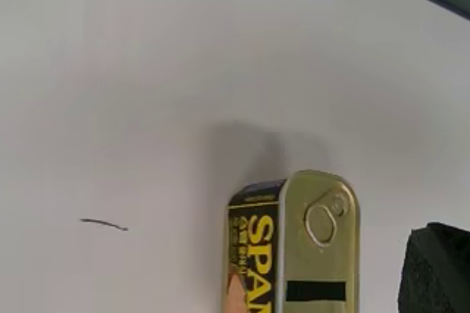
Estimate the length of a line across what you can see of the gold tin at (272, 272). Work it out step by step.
Actual size ≈ 6.7 cm
Endpoints: (226, 272), (358, 274)
Size in pixels = √((358 - 226)² + (274 - 272)²) = 132 px
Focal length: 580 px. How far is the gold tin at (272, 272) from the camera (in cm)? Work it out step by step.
Depth = focal length · actual size / size in pixels = 580 · 6.7 / 132 = 29.4 cm
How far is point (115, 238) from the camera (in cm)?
26.9
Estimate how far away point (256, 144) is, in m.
0.324
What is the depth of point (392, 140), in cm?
39.3
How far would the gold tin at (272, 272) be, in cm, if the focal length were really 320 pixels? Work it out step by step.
Depth = focal length · actual size / size in pixels = 320 · 6.7 / 132 = 16.2 cm
